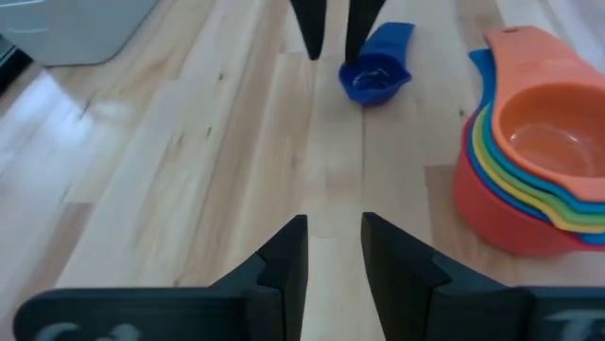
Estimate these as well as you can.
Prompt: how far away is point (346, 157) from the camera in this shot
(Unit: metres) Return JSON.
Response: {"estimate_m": 0.236}

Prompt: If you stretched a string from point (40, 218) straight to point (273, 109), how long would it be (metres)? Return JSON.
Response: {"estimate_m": 0.220}

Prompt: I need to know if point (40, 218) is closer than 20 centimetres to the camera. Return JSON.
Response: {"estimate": false}

